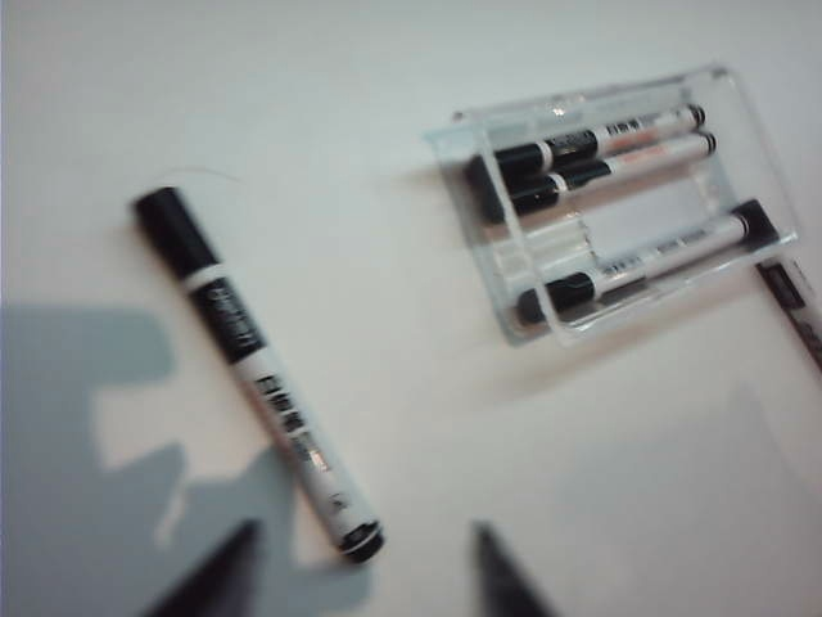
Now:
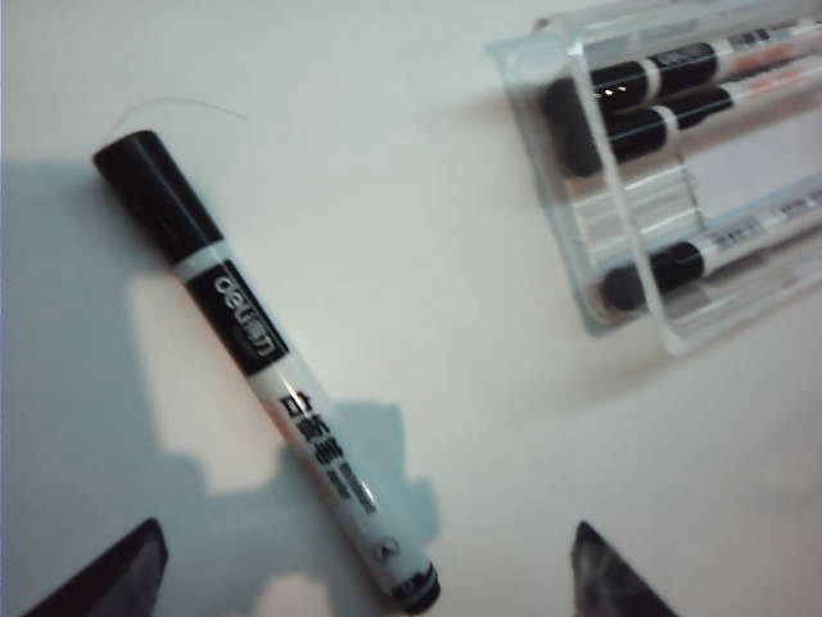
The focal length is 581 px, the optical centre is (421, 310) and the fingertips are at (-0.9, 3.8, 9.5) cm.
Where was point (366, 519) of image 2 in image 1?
[322, 477]
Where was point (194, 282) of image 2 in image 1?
[196, 293]
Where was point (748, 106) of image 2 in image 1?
[624, 173]
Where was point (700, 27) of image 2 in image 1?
[584, 118]
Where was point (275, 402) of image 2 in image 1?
[252, 383]
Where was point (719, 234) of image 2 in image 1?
[607, 266]
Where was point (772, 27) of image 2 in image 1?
[640, 118]
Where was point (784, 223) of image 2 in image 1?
[659, 258]
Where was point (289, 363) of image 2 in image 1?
[265, 353]
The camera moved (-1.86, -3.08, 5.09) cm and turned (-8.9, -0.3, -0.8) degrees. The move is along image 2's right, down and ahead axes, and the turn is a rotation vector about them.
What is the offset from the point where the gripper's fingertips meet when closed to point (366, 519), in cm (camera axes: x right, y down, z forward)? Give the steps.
Same point in image 1: (322, 477)
Lens distortion: small
Without the rotation = (322, 477) rotated by (8.9, 0.3, 0.8) degrees = (327, 381)
Shift in y = 381 - 519 = -138 px
Pixels from centre = 381 - 310 = 71 px
Depth = (focal length × move down - pixels from centre × move ahead) / shift = (581 × (-3.08) - 71 × 5.09) / (-138) = (-1789.48 - 361.39) / (-138) = -2150.87 / (-138) = 15.6 cm
Right of the camera = (x - centre x) × depth / focal length = (366 - 421) × 15.6 / 581 = -1.5 cm
Down from the camera = (y - centre y) × depth / focal length = (519 - 310) × 15.6 / 581 = 5.6 cm
Offset = (right, down, depth) - fingertips = (-1.5, 5.6, 15.6) - (-0.9, 3.8, 9.5) = (-0.6, 1.8, 6.1) cm
Between the fingers? no
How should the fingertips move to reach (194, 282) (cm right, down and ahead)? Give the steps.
Same point in image 1: (196, 293)
Lens distortion: small
Without the rotation = (196, 293) rotated by (8.9, 0.3, 0.8) degrees = (197, 198)
Shift in y = 198 - 282 = -84 px
Pixels from centre = 198 - 310 = -112 px
Depth = (focal length × move down - pixels from centre × move ahead) / shift = (581 × (-3.08) - (-112) × 5.09) / (-84) = (-1789.48 - (-570.08)) / (-84) = -1219.4 / (-84) = 14.5 cm
Right of the camera = (x - centre x) × depth / focal length = (194 - 421) × 14.5 / 581 = -5.7 cm
Down from the camera = (y - centre y) × depth / focal length = (282 - 310) × 14.5 / 581 = -0.7 cm
Offset = (right, down, depth) - fingertips = (-5.7, -0.7, 14.5) - (-0.9, 3.8, 9.5) = (-4.8, -4.5, 5.0) cm
Between the fingers? no
